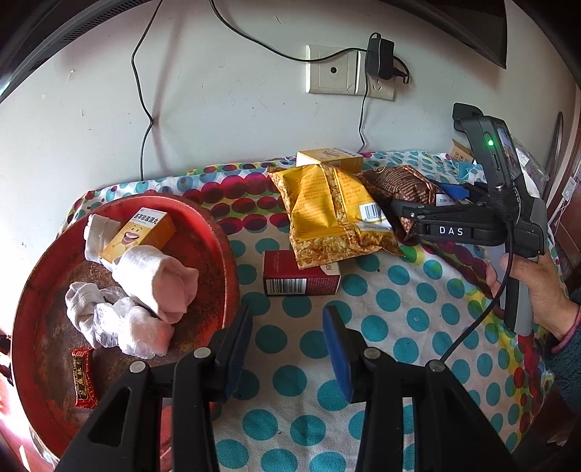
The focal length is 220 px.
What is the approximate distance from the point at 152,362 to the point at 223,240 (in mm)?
125

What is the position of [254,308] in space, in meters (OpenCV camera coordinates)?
(-0.028, 0.049, 0.184)

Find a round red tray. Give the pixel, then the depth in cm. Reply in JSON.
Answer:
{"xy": [225, 254], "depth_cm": 17.3}

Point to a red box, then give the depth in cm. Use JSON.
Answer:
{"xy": [301, 281], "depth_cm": 17.7}

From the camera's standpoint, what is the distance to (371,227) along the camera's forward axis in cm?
20.5

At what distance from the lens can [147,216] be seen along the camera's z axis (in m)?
0.22

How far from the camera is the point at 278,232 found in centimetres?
24.6

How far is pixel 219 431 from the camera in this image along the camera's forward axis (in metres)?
0.12

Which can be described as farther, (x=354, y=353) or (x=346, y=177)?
(x=346, y=177)

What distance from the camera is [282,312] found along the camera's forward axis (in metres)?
0.18

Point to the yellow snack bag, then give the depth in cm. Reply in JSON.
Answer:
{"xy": [334, 214], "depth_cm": 21.9}

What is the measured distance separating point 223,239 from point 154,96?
0.26 metres

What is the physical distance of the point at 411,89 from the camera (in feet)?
0.99

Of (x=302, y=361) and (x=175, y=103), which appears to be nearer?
(x=302, y=361)

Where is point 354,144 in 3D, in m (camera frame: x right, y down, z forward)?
(0.131, -0.203, 0.380)

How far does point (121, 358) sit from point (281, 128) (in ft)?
1.24

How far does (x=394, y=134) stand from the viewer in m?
0.38

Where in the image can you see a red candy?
(82,378)

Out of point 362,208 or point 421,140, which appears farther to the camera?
point 421,140

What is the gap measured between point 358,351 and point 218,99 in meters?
0.35

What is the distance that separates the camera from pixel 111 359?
0.459 ft

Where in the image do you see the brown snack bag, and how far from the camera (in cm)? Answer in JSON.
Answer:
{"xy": [399, 185], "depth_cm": 23.5}
